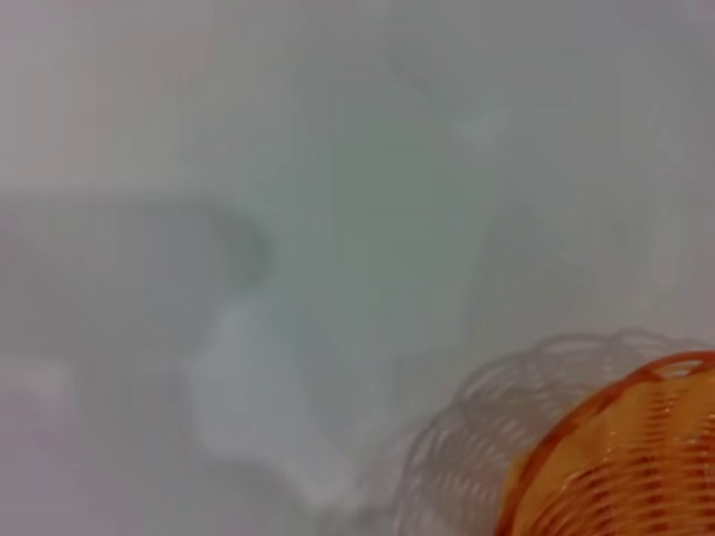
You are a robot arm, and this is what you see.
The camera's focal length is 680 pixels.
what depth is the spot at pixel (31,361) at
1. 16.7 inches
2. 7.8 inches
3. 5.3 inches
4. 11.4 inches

2.

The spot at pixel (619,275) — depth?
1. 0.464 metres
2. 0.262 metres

2.

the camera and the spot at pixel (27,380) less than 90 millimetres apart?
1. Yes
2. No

2.

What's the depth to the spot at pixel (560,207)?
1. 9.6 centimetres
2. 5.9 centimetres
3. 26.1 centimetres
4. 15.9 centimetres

3.

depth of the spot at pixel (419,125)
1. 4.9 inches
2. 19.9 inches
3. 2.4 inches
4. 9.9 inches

4.

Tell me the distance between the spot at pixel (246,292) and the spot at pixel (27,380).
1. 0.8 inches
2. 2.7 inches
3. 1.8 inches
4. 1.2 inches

2.

